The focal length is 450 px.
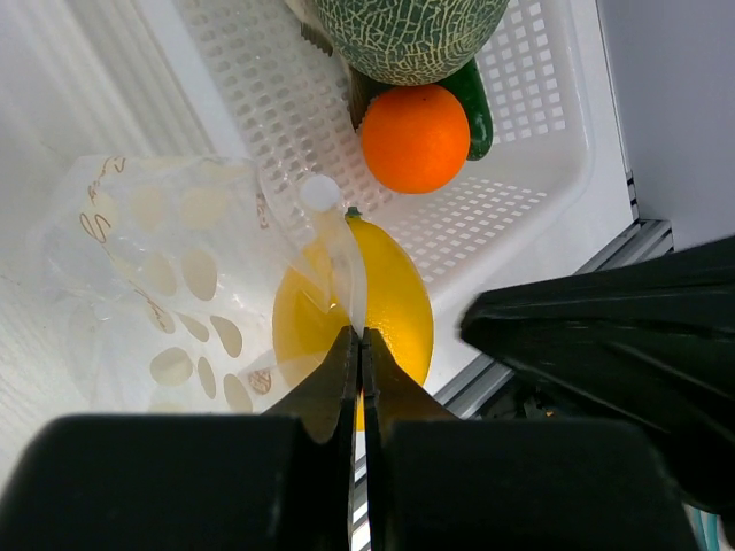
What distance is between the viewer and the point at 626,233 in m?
0.597

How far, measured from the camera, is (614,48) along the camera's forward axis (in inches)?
21.44

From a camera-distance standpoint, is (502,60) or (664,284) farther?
(502,60)

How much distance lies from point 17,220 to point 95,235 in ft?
0.129

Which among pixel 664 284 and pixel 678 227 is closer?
pixel 664 284

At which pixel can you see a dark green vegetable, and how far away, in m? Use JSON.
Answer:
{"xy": [478, 109], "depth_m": 0.338}

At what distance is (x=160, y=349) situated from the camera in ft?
0.921

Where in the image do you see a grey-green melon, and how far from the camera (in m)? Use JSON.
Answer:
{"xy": [408, 35], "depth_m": 0.232}

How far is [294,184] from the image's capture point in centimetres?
32.3

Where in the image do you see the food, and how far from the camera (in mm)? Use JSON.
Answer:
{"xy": [396, 287], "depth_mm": 159}

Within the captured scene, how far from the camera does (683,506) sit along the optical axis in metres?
0.030

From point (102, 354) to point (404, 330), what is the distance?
21.5cm

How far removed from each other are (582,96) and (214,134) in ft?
0.884

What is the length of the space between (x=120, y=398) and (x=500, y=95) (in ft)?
1.166

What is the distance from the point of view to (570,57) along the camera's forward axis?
0.315 meters

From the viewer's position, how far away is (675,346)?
0.100m

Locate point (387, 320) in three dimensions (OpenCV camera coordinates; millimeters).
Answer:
(6, 14, 154)

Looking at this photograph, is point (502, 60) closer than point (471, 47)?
No

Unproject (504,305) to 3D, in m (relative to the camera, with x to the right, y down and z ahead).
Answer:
(0.036, 0.007, 0.117)

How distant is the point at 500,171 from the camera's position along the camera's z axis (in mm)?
379

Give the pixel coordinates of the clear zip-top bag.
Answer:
[172,276]

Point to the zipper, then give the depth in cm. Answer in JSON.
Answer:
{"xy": [342, 258], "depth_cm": 15.2}
